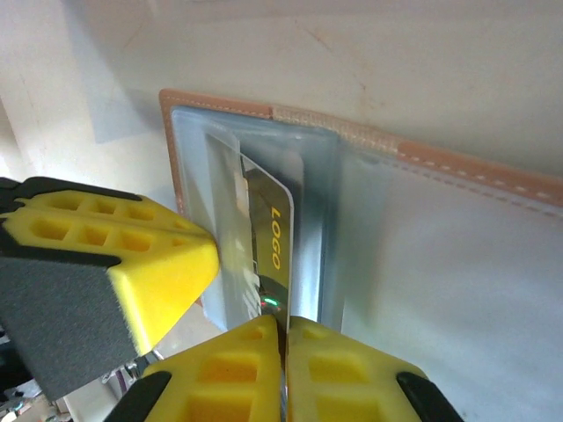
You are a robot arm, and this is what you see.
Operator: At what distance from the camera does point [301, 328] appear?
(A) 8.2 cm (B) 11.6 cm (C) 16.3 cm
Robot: A
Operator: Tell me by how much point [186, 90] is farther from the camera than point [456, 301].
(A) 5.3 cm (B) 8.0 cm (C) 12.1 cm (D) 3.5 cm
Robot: A
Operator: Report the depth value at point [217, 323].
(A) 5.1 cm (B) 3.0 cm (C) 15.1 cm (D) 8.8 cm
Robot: C
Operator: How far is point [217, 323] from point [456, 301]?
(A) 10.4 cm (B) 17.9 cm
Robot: A
